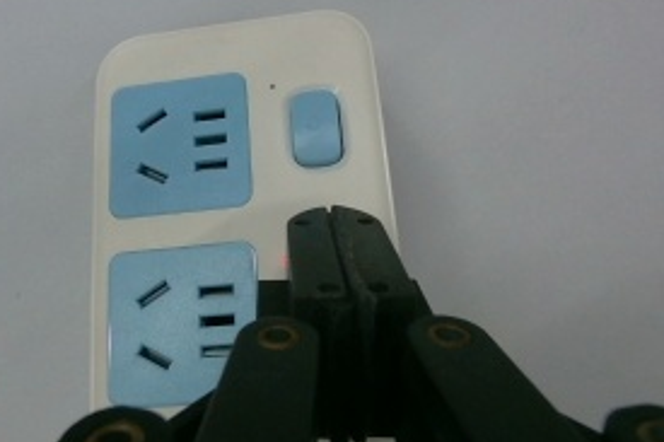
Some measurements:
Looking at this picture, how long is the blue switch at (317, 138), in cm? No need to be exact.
2 centimeters.
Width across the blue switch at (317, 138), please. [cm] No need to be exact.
1 centimeter.
